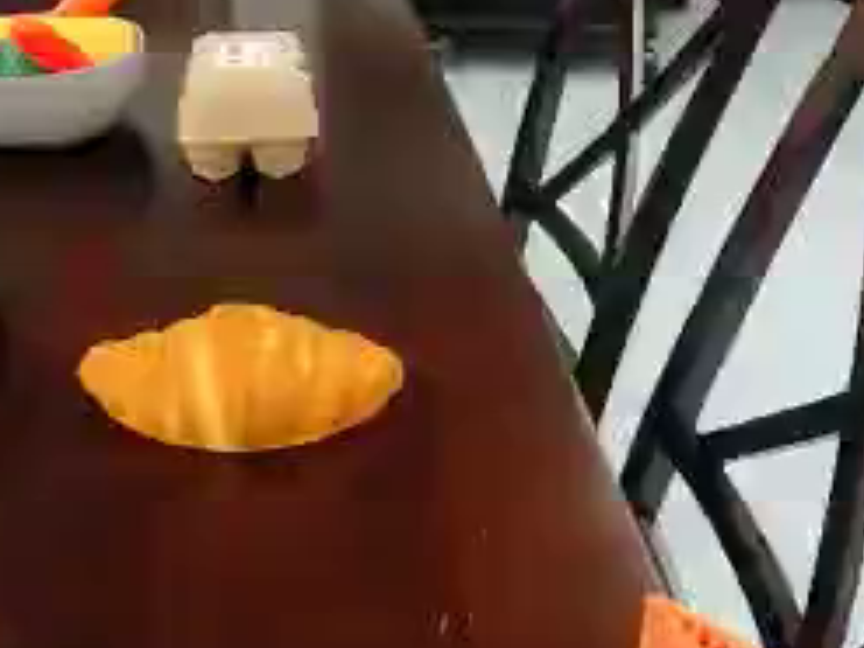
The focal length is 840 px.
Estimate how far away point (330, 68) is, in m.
0.800
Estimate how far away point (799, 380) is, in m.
1.597
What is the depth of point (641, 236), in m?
0.845
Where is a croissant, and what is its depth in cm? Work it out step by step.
Pixel: (246, 383)
Edge pixels: (78, 378), (404, 378)
Apparent size = 404 − 78 = 326 px
Real size ≈ 14.8 cm
Distance from the camera = focal length × real size ÷ apparent size = 840 × 14.8 ÷ 326 = 38.1 cm
